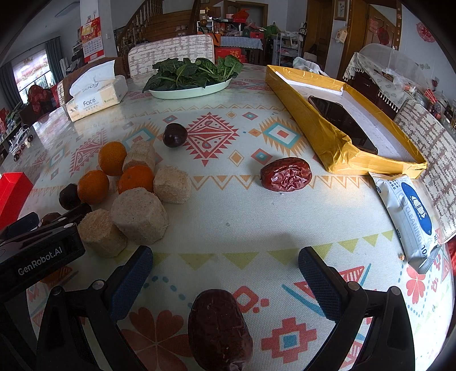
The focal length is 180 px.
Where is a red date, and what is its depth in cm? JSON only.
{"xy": [288, 174], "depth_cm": 13.0}
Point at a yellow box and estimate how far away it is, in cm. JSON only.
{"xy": [339, 156], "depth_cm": 13.8}
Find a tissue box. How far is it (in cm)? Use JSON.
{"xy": [99, 96], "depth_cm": 25.0}
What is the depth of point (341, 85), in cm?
31.5
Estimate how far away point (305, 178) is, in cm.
13.2
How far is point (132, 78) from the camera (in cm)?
43.2
